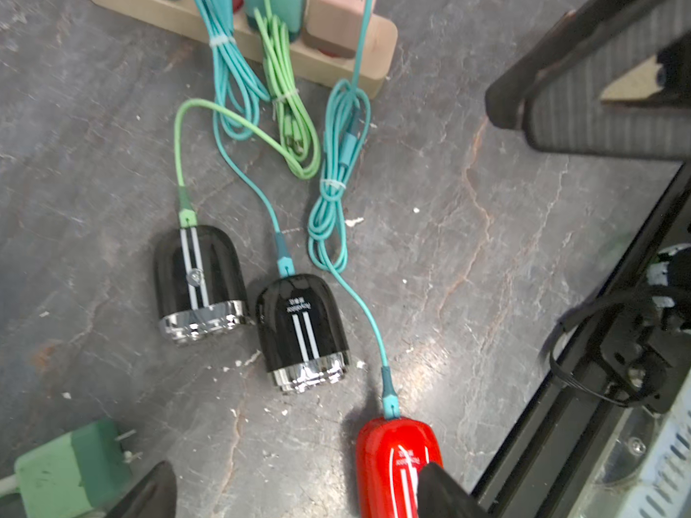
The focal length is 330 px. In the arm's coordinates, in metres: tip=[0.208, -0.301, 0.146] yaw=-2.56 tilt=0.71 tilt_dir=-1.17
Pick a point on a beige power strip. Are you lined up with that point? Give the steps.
Beige power strip: at (172, 15)
Where the gripper would land if lowered vertically: (269, 413)
Error right in the picture ≈ -0.080 m
Error up in the picture ≈ 0.279 m
Picture right, in the arm's axes = (cos(yaw), sin(yaw)) = (cos(-2.56), sin(-2.56)) = (-0.836, -0.549)
Picture up, in the arm's axes = (-sin(yaw), cos(yaw)) = (0.549, -0.836)
Move = error right · picture right + error up · picture up = -0.080 · (-0.836, -0.549) + 0.279 · (0.549, -0.836) = (0.220, -0.189) m
Goal = tip + move = (0.208, -0.301) + (0.220, -0.189) = (0.428, -0.490) m
Distance to move = √(0.220² + (-0.189)²) = 0.290 m
Lined up (within 0.02 m)? 0.290 ≥ 0.02, so no
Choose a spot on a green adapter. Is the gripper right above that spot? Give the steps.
Green adapter: at (74, 474)
Where the gripper would land if lowered vertically: (269, 413)
Error right in the picture ≈ -0.109 m
Error up in the picture ≈ -0.023 m
Picture right, in the arm's axes = (cos(yaw), sin(yaw)) = (cos(-2.56), sin(-2.56)) = (-0.836, -0.549)
Picture up, in the arm's axes = (-sin(yaw), cos(yaw)) = (0.549, -0.836)
Move = error right · picture right + error up · picture up = -0.109 · (-0.836, -0.549) + (-0.023) · (0.549, -0.836) = (0.078, 0.079) m
Goal = tip + move = (0.208, -0.301) + (0.078, 0.079) = (0.286, -0.222) m
Distance to move = √(0.078² + 0.079²) = 0.111 m
Lined up (within 0.02 m)? 0.111 ≥ 0.02, so no
